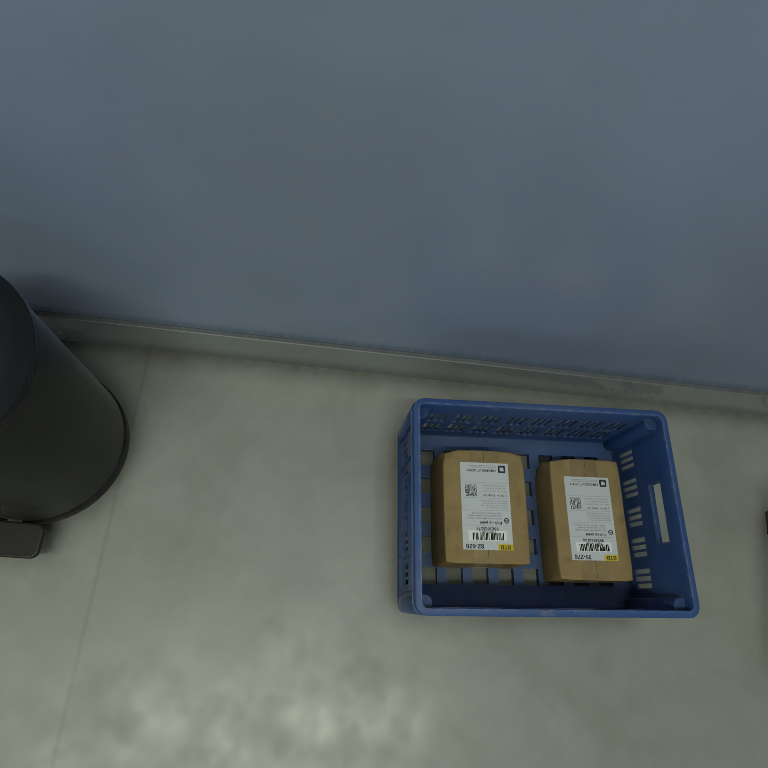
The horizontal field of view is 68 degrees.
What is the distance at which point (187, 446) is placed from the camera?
36.94 inches

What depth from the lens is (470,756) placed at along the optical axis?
831 mm

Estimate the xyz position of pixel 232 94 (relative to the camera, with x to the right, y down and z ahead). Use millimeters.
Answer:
(-130, -249, 487)

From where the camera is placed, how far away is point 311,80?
0.469 meters

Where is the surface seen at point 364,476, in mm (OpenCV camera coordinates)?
(-33, 157, 959)

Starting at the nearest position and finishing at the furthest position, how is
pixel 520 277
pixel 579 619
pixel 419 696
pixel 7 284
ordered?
pixel 7 284 < pixel 520 277 < pixel 419 696 < pixel 579 619

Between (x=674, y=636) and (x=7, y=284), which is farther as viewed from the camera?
(x=674, y=636)

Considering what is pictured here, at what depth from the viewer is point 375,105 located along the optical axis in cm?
48.9

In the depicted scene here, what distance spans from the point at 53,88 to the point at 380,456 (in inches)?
26.64

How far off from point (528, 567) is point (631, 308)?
0.444 meters

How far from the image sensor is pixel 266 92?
483mm

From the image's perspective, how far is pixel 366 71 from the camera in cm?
45.8

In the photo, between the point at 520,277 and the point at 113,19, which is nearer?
the point at 113,19

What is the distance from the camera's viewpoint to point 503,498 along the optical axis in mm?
860

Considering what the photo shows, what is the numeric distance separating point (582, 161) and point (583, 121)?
0.049 metres

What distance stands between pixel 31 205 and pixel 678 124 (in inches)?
26.66

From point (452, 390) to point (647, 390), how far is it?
350mm

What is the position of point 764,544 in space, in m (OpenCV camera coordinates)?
(0.678, 0.286, 1.008)

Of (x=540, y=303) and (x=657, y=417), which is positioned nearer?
(x=540, y=303)

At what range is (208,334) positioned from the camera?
0.918 metres

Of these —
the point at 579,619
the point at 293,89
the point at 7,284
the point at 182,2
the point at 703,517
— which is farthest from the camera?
the point at 703,517

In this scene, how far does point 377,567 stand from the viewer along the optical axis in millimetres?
909

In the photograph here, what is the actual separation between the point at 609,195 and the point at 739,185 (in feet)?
0.391
